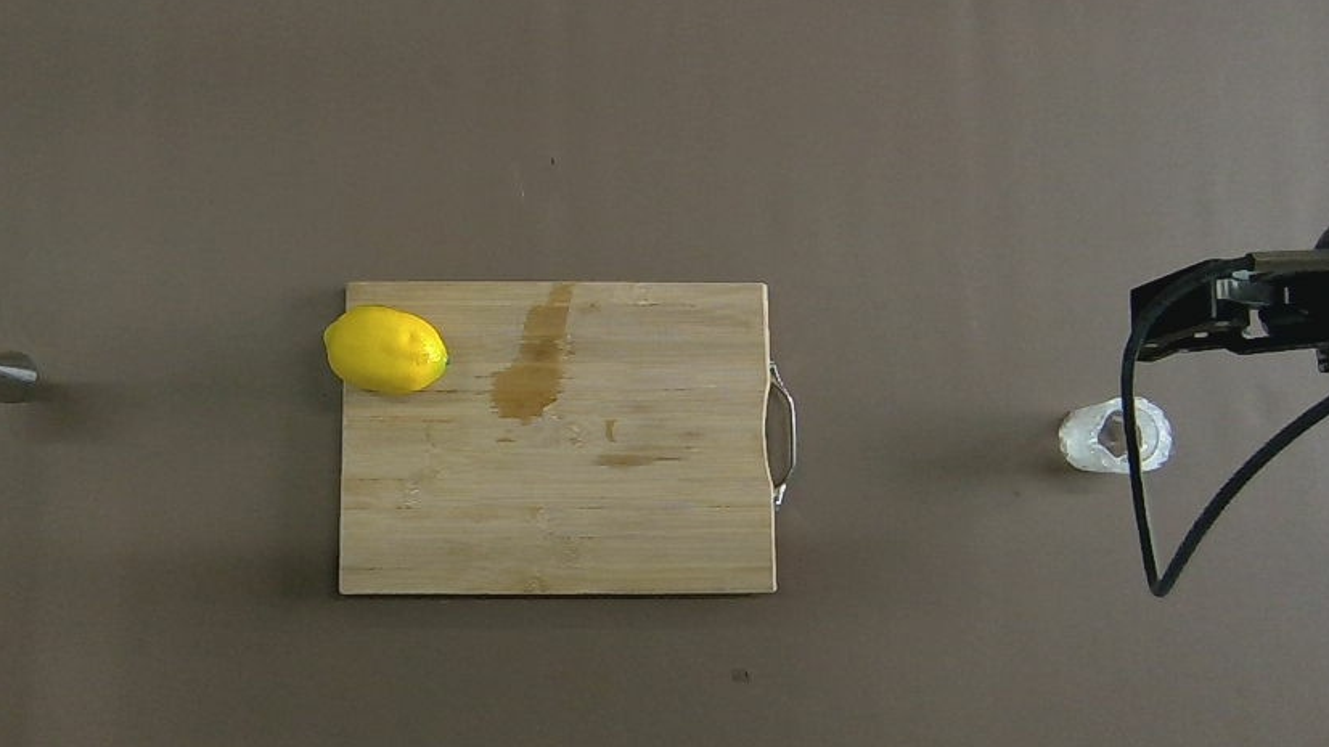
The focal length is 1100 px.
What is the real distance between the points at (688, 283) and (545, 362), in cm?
13.3
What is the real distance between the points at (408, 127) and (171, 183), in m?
0.199
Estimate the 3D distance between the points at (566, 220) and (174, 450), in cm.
36.1
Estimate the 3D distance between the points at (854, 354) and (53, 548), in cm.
64.8
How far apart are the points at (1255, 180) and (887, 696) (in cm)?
52.1
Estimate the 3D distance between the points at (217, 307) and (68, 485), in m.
0.179
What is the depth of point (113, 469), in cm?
86.0
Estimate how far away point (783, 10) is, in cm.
92.8
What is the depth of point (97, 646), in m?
0.844
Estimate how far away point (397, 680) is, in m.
0.848
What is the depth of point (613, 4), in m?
0.926
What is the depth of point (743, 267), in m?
0.893
